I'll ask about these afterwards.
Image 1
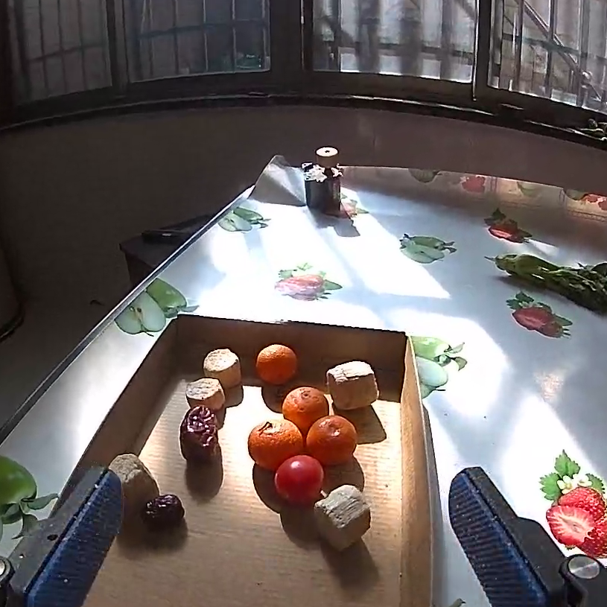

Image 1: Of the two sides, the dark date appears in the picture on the left.
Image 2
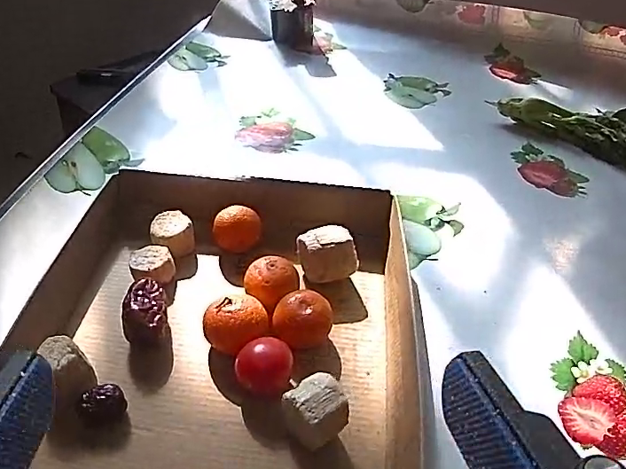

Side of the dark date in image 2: left.
